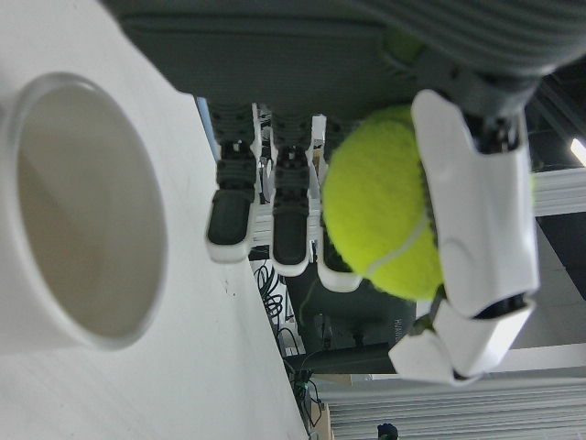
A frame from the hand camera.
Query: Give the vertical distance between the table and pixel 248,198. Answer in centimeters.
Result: 13.4 centimeters
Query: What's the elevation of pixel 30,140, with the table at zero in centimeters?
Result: 5.2 centimeters
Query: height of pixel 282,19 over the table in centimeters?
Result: 16.4 centimeters
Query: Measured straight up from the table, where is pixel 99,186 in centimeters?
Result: 6.7 centimeters
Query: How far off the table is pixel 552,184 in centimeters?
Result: 45.7 centimeters
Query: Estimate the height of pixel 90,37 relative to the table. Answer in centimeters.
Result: 0.0 centimeters
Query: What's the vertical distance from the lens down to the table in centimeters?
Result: 17.1 centimeters
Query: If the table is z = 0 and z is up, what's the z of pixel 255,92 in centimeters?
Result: 15.4 centimeters
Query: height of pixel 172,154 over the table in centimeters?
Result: 0.0 centimeters
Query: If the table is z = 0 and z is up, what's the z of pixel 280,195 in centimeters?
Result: 14.4 centimeters
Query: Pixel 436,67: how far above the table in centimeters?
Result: 19.1 centimeters
